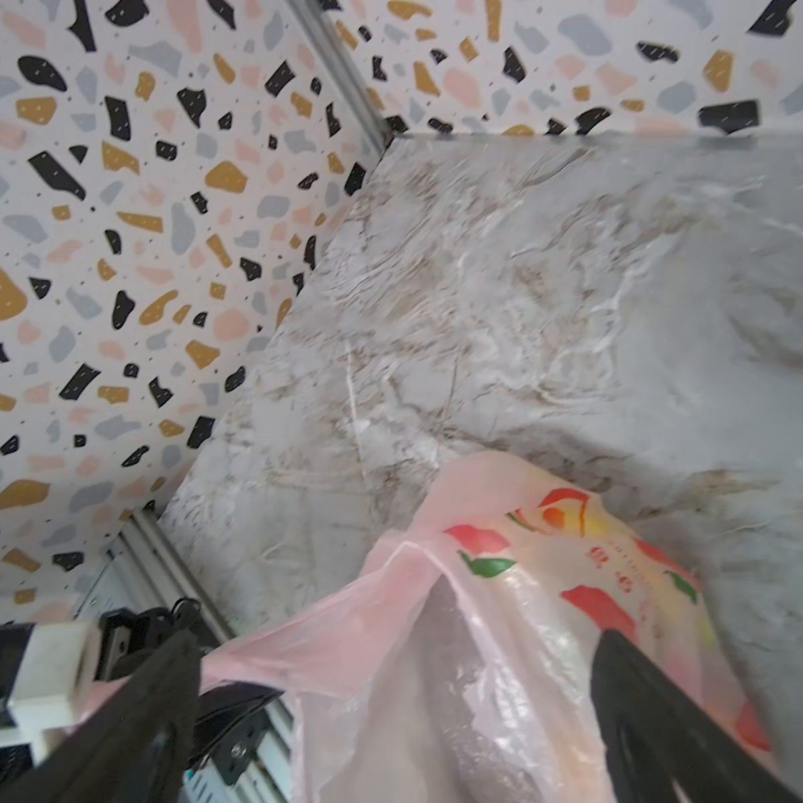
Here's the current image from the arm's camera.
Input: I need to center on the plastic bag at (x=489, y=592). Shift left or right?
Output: My answer: right.
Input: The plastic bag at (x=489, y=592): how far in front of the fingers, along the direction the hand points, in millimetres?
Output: 116 millimetres or so.
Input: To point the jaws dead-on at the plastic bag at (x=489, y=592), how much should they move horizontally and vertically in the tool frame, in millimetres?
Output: Go 50 millimetres right and 113 millimetres down.
